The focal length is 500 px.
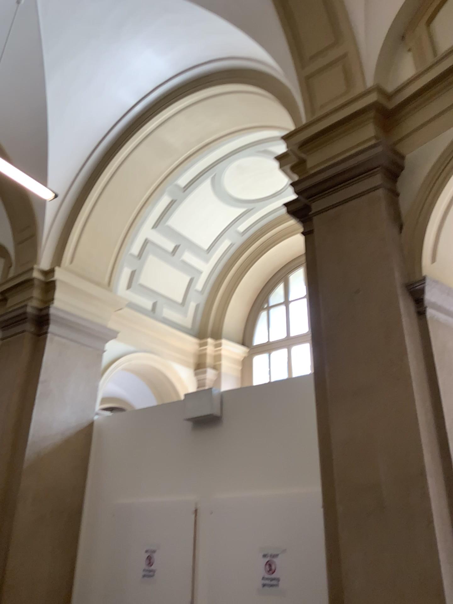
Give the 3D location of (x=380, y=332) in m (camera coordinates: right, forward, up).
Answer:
(0.95, 3.13, -0.20)

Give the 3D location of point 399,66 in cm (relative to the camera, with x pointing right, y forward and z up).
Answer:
(137, 399, 187)

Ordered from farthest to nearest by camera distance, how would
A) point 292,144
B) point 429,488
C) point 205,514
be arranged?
point 205,514
point 292,144
point 429,488

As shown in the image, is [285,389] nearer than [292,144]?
No

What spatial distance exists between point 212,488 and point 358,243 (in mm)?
2750

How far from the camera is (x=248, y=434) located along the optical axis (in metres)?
4.80

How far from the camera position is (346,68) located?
403 centimetres

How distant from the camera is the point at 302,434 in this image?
14.5ft

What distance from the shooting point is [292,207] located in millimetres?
4070

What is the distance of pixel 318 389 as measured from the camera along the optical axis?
3.25 meters

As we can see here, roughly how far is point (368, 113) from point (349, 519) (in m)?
2.86

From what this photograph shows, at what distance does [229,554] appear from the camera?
14.5 ft

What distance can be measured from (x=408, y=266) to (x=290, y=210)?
3.82 ft

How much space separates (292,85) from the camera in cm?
439

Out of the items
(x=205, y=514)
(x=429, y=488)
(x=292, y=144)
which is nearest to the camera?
(x=429, y=488)

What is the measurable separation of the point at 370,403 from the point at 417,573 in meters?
0.90

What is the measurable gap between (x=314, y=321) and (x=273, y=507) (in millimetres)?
1811

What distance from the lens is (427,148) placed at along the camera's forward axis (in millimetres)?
3502

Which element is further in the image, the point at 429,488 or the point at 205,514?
the point at 205,514

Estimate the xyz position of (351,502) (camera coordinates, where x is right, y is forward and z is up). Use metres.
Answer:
(0.71, 2.85, -1.15)

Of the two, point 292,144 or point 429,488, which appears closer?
point 429,488

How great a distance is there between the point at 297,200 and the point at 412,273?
3.75 ft

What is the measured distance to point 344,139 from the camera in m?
3.86
